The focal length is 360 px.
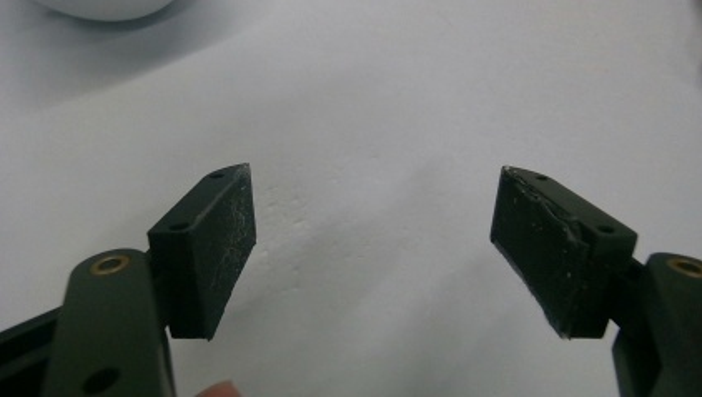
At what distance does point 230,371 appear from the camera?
0.112 meters

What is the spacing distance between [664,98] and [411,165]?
0.450ft

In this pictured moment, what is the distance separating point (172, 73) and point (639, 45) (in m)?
0.236

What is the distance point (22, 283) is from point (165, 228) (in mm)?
87

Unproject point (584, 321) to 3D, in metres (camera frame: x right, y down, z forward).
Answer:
(0.050, 0.026, 0.076)

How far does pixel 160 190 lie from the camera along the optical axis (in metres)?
0.135

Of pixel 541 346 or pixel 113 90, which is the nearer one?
pixel 541 346

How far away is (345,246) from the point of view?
0.131 m

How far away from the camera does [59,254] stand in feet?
0.403

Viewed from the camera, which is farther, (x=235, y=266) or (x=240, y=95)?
(x=240, y=95)

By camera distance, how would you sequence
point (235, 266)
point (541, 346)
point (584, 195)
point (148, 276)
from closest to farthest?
point (148, 276), point (235, 266), point (541, 346), point (584, 195)

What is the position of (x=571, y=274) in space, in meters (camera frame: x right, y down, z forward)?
(0.046, 0.016, 0.075)

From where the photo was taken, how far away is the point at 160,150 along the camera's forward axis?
0.466 ft

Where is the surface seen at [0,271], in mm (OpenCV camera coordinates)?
(-116, 24, 119)

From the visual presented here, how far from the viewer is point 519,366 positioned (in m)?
0.119

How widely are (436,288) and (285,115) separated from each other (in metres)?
0.093

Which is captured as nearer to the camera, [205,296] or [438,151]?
[205,296]

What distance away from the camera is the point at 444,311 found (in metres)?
0.125

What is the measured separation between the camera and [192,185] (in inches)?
5.39

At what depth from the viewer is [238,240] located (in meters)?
0.095

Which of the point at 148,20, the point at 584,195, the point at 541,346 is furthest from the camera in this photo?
the point at 148,20

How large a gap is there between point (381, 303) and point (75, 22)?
18.6 cm

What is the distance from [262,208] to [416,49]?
0.358 feet
